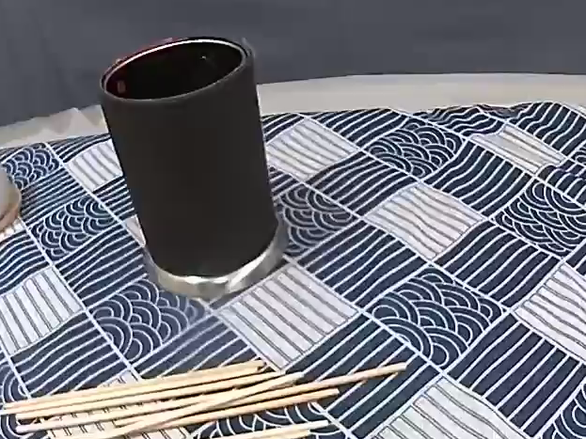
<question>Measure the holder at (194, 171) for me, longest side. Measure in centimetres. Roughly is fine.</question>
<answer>Probably 20 cm.</answer>
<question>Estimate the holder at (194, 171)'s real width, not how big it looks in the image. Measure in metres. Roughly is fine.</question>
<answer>0.10 m or so.</answer>
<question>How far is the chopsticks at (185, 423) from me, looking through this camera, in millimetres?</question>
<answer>It's about 356 mm away.</answer>
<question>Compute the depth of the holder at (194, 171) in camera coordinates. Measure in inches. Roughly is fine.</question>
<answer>Close to 14 in.</answer>
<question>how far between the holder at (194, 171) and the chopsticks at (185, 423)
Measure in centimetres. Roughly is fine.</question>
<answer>~16 cm</answer>
